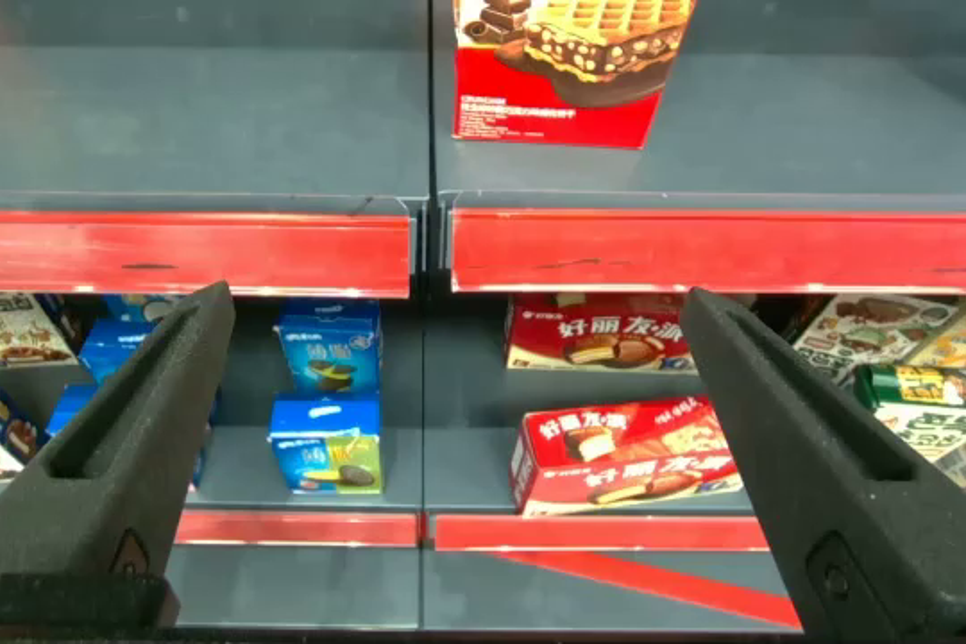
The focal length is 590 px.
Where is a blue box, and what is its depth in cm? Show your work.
Location: (328, 330)
Opposite edges: (283, 346), (380, 346)
Size in pixels = 380 − 283 = 97 px
Actual size ≈ 9.8 cm
Distance = focal length × actual size ÷ size in pixels = 590 × 9.8 ÷ 97 = 59.6 cm
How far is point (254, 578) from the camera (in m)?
0.792
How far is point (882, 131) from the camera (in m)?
0.313
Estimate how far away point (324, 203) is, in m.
0.280
